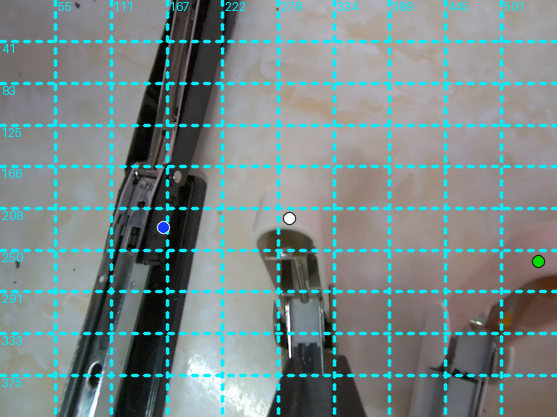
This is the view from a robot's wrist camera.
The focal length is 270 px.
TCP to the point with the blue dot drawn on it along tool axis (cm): 5.5
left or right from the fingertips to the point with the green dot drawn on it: right
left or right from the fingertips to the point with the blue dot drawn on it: left
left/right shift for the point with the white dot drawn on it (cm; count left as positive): 0.6
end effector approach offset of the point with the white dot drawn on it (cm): 0.8
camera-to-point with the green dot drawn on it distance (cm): 7.3
